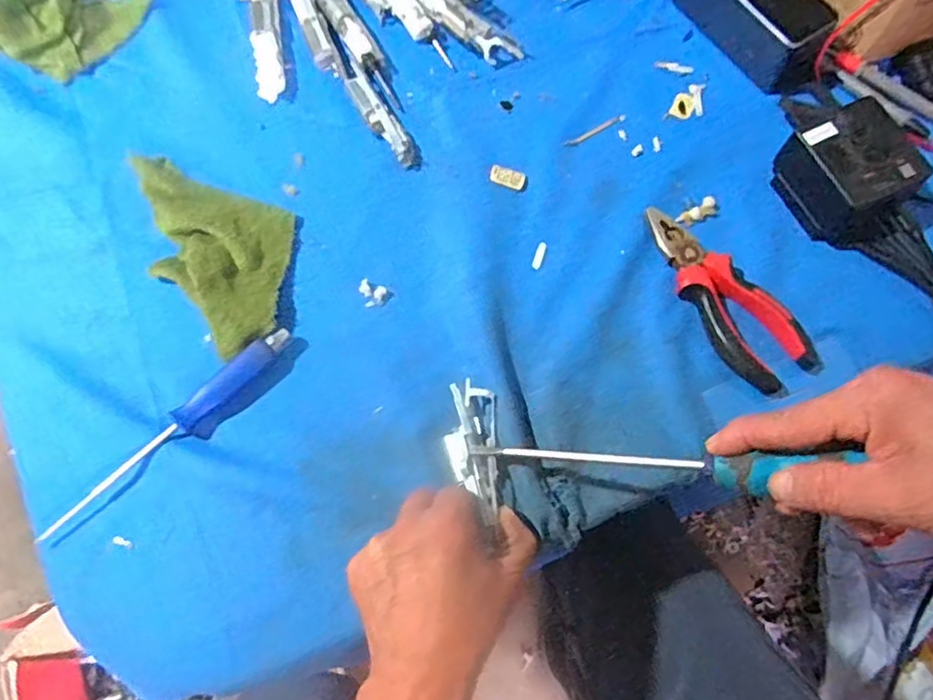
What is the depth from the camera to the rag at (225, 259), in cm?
42.6
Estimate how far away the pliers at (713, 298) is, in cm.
44.4
